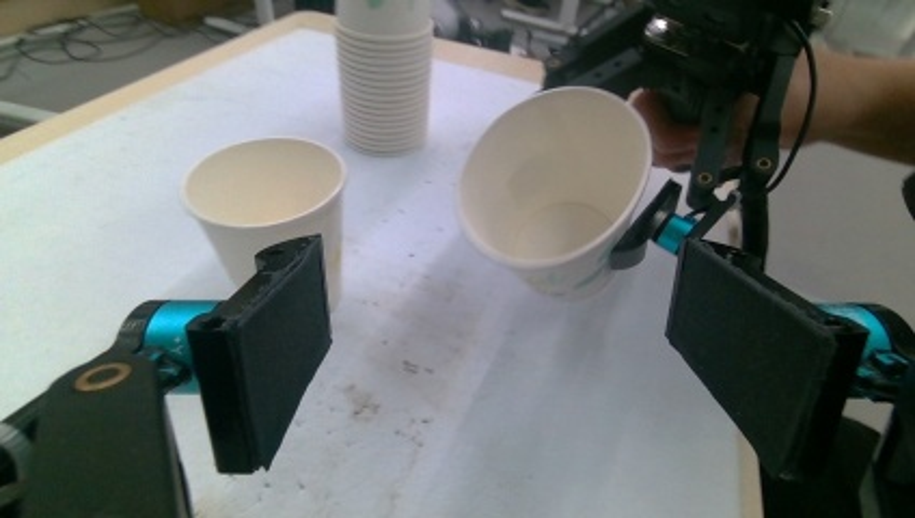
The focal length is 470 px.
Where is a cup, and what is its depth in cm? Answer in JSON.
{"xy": [557, 167], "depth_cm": 20.3}
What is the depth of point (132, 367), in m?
0.062
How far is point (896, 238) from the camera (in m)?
1.148
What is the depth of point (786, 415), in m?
0.071
